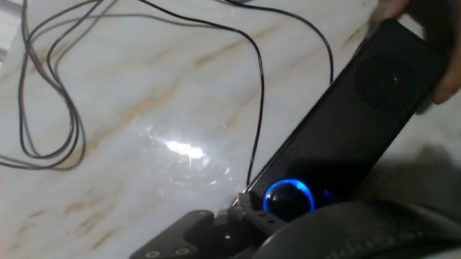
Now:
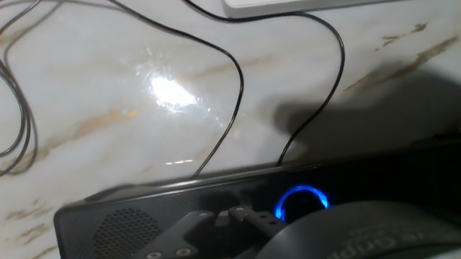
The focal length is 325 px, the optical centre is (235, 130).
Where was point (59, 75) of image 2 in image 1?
[99, 76]
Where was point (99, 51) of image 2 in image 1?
[129, 50]
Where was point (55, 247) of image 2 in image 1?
[113, 232]
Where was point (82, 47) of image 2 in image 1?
[115, 50]
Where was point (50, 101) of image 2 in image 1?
[93, 100]
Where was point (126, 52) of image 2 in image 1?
[152, 47]
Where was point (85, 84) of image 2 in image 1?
[122, 80]
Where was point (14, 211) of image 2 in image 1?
[71, 204]
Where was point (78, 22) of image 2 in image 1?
[109, 31]
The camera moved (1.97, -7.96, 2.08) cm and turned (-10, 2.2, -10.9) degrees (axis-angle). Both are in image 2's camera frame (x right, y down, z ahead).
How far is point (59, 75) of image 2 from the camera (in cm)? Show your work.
Match in image 1: (99, 76)
Lens distortion: small
With the camera's turn undone = (99, 76) rotated by (10, -2.2, 10.9) degrees = (96, -14)
Disparity in y = -14 - 75 = -89 px
Pixels from centre = -14 - 130 = -144 px
Depth = (focal length × move down - pixels from centre × move ahead) / disparity = (325 × (-7.96) - (-144) × 2.08) / (-89) = (-2587 - (-299.52)) / (-89) = -2287.48 / (-89) = 25.7 cm
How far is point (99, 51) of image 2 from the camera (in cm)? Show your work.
Match in image 1: (129, 50)
Lens distortion: small
With the camera's turn undone = (129, 50) rotated by (10, -2.2, 10.9) degrees = (132, -37)
Disparity in y = -37 - 51 = -88 px
Pixels from centre = -37 - 130 = -167 px
Depth = (focal length × move down - pixels from centre × move ahead) / disparity = (325 × (-7.96) - (-167) × 2.08) / (-88) = (-2587 - (-347.36)) / (-88) = -2239.64 / (-88) = 25.5 cm
